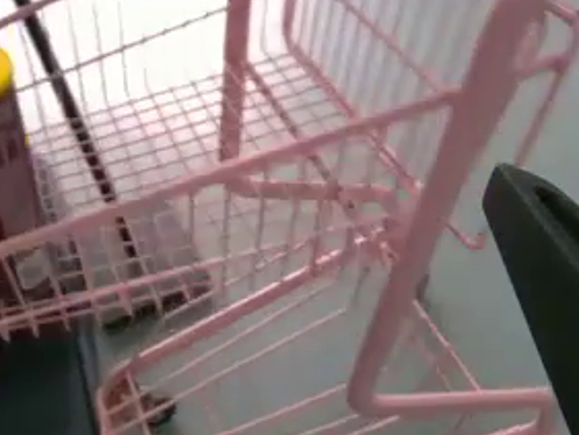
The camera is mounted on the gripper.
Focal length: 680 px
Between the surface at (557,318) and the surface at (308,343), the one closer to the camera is the surface at (557,318).
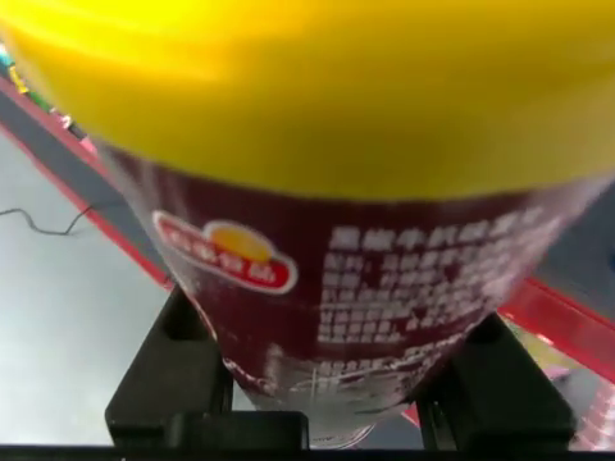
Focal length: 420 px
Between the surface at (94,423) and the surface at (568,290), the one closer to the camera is the surface at (568,290).
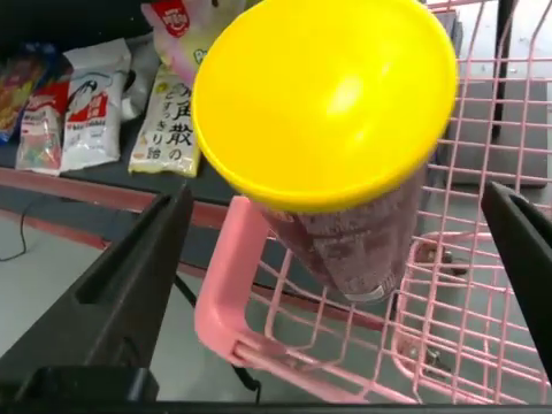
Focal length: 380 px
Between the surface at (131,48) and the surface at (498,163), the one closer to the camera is the surface at (131,48).
